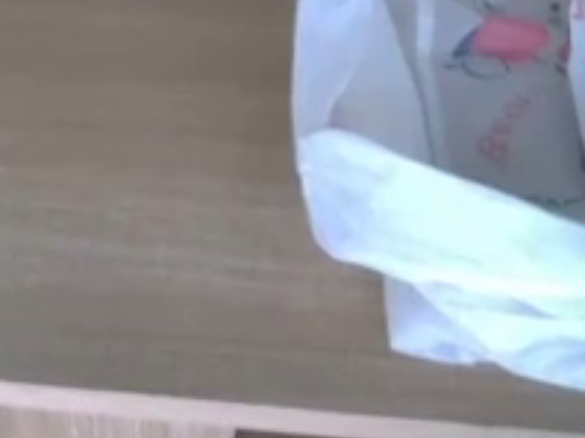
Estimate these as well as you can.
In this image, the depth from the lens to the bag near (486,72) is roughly 61.6 cm.
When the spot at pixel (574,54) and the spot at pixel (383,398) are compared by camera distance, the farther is the spot at pixel (574,54).
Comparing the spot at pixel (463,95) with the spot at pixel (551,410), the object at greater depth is the spot at pixel (463,95).
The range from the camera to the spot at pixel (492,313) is 44.3 cm.
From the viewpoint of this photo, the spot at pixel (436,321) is 47.8 cm away.
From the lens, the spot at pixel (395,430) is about 48.3 cm away.
